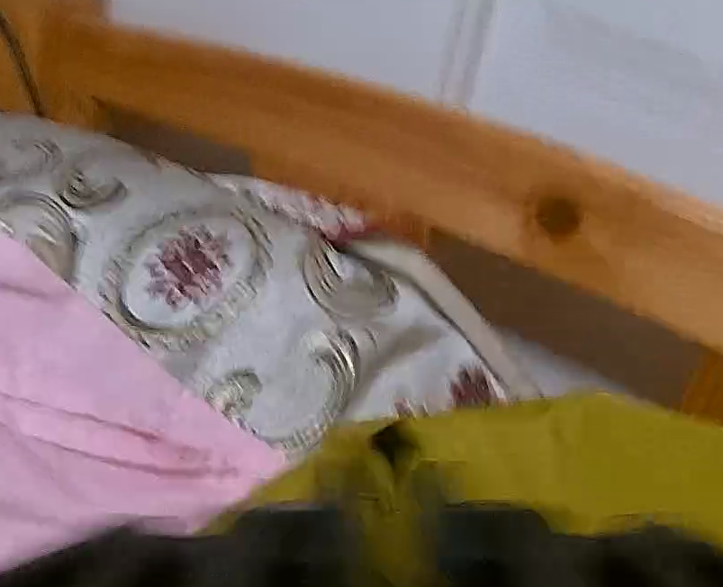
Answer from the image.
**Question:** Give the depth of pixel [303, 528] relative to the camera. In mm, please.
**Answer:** 90

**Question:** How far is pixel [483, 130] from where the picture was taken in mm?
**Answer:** 297

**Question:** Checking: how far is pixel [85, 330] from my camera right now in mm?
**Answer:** 268

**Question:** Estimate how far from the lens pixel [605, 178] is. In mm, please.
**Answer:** 271

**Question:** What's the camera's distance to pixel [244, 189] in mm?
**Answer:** 339

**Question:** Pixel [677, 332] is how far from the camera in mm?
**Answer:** 277

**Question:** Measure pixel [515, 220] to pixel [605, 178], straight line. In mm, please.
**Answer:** 46

